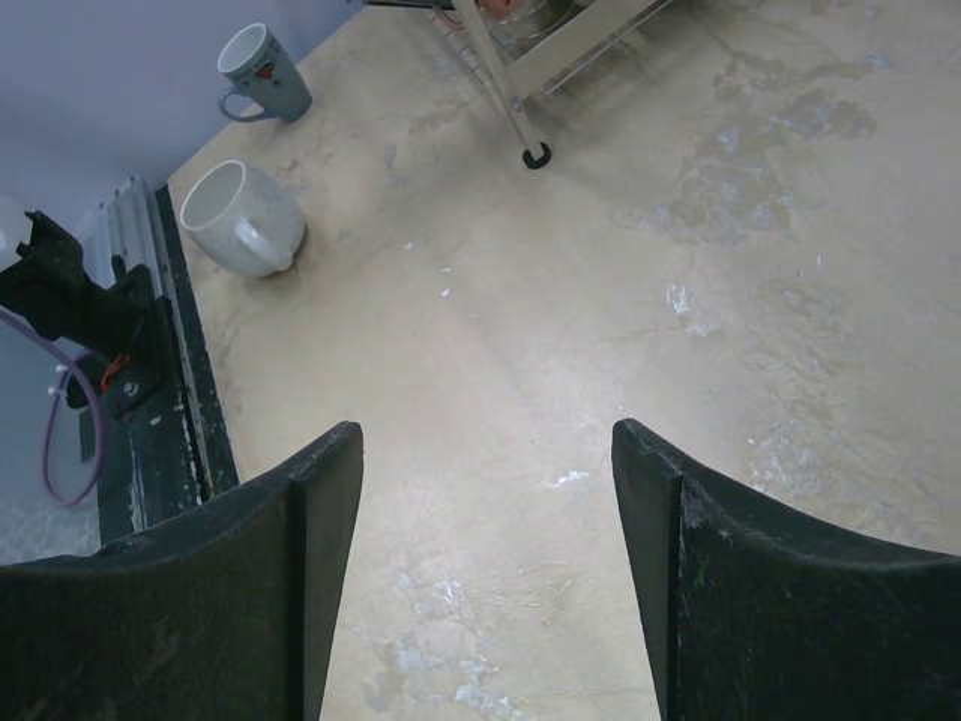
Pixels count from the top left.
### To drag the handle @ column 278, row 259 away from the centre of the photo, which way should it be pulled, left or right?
left

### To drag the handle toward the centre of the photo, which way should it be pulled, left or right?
right

